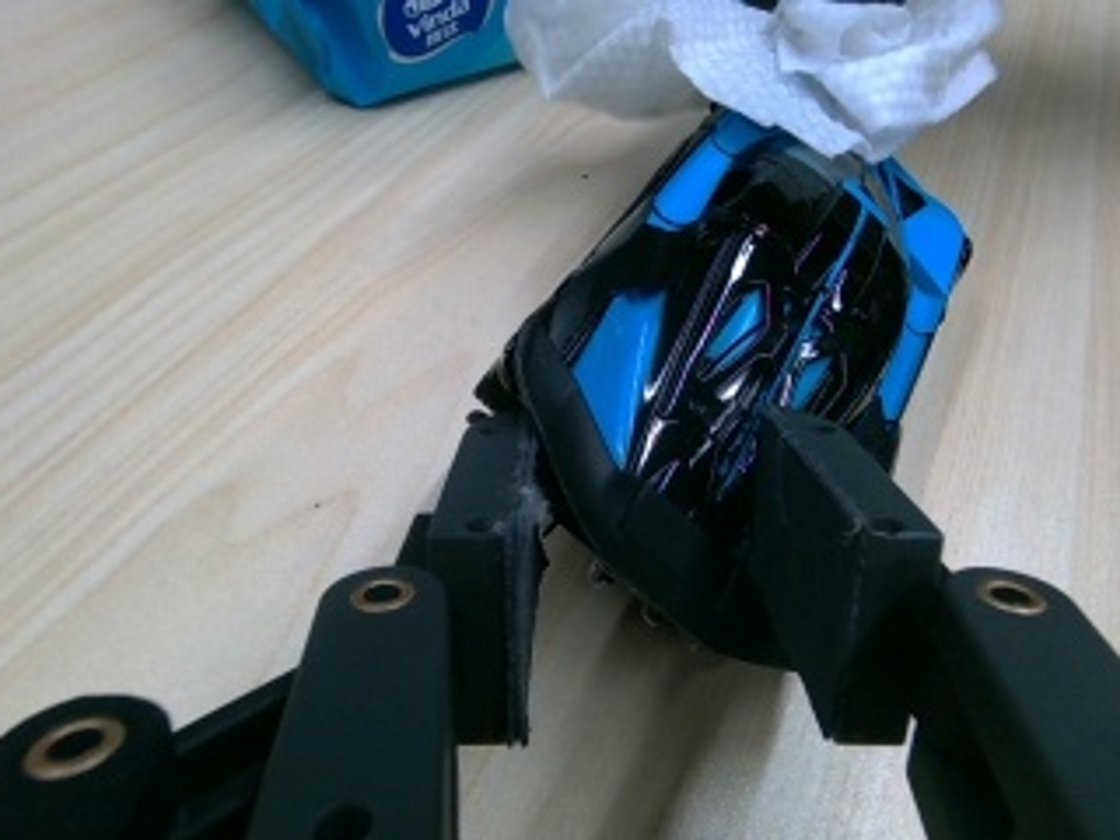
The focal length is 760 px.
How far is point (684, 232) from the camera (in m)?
0.11
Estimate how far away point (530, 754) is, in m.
0.12
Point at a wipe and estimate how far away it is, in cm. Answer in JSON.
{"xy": [841, 71], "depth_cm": 14.0}
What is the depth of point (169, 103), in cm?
23.2
